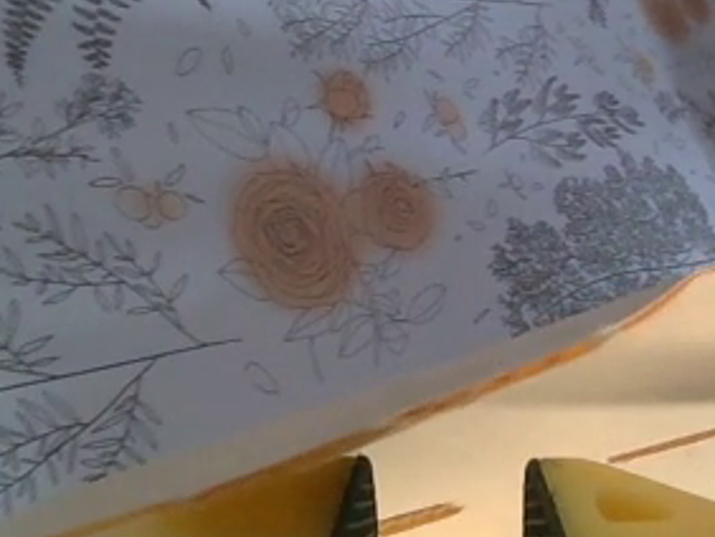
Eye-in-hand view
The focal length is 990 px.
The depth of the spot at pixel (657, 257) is 391 mm.
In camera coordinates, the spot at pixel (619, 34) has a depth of 440 mm.
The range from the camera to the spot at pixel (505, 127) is 359 mm.
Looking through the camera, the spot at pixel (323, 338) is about 275 mm away.
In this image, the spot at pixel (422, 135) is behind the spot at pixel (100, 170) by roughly 79 mm.
